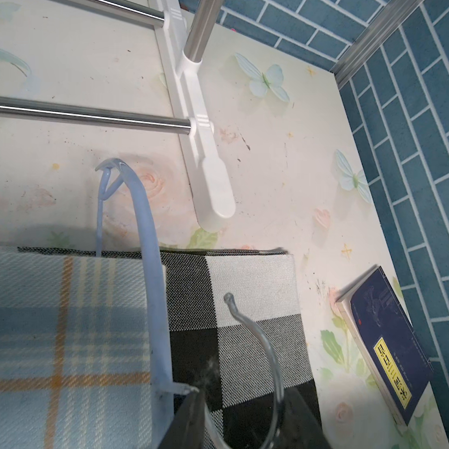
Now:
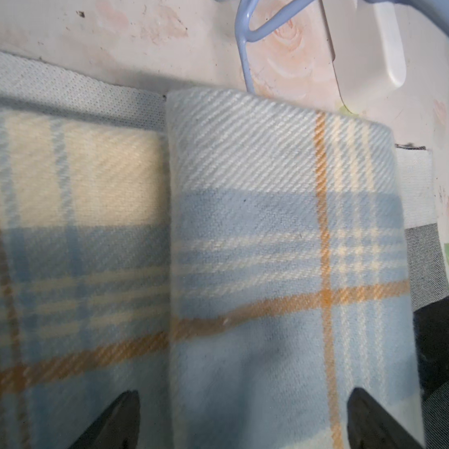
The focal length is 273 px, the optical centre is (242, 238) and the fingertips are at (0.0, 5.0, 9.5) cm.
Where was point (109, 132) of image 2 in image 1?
out of view
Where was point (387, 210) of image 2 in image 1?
[122, 319]
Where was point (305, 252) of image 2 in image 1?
[40, 348]
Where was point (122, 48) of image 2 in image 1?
[0, 220]
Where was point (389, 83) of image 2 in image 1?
[218, 216]
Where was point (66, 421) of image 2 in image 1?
out of view
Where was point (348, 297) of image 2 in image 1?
[75, 382]
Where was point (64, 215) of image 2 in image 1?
out of view
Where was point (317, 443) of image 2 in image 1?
out of view
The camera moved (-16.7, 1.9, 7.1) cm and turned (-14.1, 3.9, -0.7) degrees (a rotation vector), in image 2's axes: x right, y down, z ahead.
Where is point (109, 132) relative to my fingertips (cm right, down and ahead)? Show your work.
In image 1: out of view, so can't triangulate
Depth by eye ~ 10.0 cm
Right of the camera ~ -4.9 cm
Down from the camera ~ -3.6 cm
From the fingertips = (right, down, depth) - fingertips = (-4.9, -3.6, 10.0) - (0.0, 5.0, 9.5) = (-4.9, -8.6, 0.5) cm
Between the fingers? no
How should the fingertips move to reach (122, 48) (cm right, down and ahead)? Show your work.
In image 1: (0, 220)
Lens distortion: small
With the camera's turn undone = (0, 220) rotated by (14.1, -3.9, 0.7) degrees = (-49, 143)
Disparity in x = -49 - 122 = -171 px
Pixels from centre = -49 - 242 = -291 px
Depth = (focal length * move right - pixels from centre * move ahead) / disparity = (273 * (-16.7) - (-291) * 7.1) / (-171) = (-4559.1 - (-2066.1)) / (-171) = -2493 / (-171) = 14.6 cm
Right of the camera ~ -6.4 cm
Down from the camera ~ -9.5 cm
From the fingertips = (right, down, depth) - fingertips = (-6.4, -9.5, 14.6) - (0.0, 5.0, 9.5) = (-6.4, -14.5, 5.1) cm
Between the fingers? no
